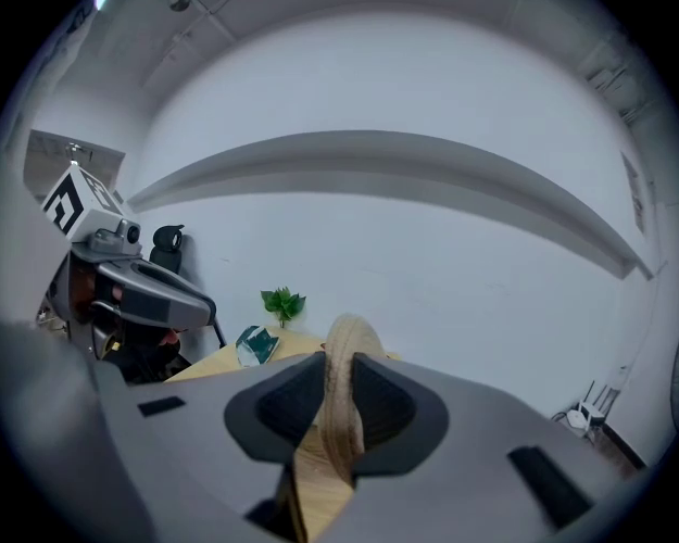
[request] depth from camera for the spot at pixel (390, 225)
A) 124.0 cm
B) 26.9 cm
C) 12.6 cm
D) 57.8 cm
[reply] D
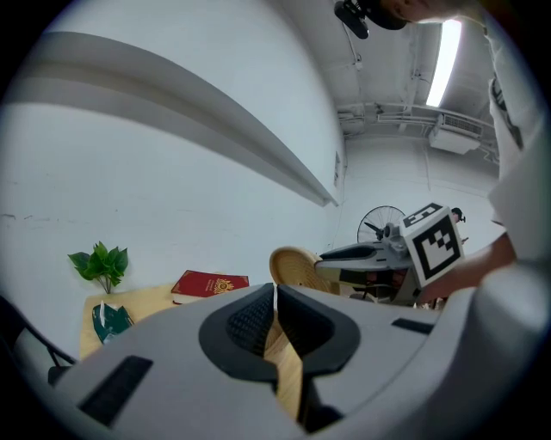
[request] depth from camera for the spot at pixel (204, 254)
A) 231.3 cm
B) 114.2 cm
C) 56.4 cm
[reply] C
